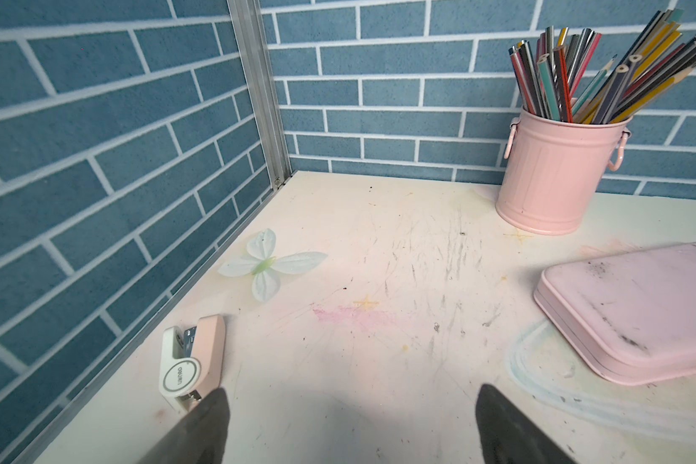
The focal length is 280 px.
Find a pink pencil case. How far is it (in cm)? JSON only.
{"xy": [660, 313], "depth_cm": 20.5}
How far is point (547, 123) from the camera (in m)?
0.28
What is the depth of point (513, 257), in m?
0.30
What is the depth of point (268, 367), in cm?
22.8
